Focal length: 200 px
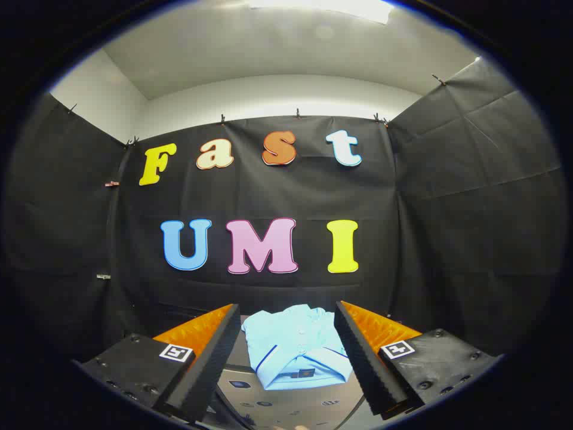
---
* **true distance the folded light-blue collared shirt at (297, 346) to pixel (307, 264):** 572 mm
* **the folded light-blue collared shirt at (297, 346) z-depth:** 337 mm
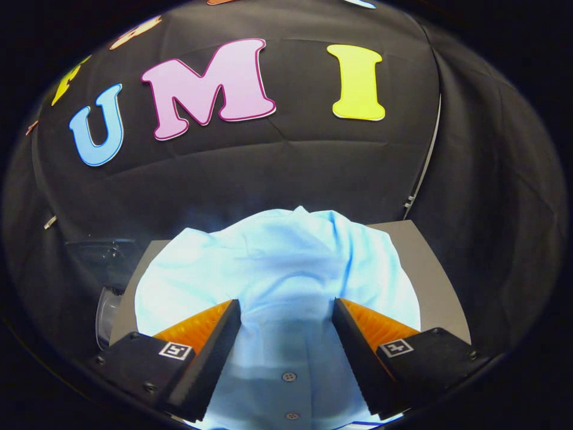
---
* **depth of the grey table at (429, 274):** 155 mm
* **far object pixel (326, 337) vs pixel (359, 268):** pixel (359, 268)
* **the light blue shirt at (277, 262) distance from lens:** 182 mm
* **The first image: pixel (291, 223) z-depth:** 956 mm
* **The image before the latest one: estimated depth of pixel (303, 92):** 1254 mm
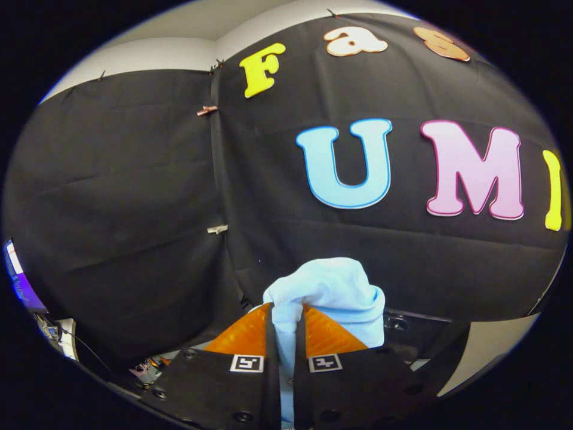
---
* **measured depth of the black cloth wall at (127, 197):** 607 mm
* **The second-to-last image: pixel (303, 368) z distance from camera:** 102 mm
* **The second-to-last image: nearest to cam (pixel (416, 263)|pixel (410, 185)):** pixel (416, 263)
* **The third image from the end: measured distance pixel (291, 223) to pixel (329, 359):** 738 mm
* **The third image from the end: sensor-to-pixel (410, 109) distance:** 797 mm
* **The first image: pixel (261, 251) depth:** 929 mm
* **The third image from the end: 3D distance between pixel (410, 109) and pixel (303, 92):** 844 mm
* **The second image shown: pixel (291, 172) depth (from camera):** 537 mm
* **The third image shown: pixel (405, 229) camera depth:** 513 mm
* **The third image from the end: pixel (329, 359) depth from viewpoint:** 275 mm
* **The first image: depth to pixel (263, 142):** 1078 mm
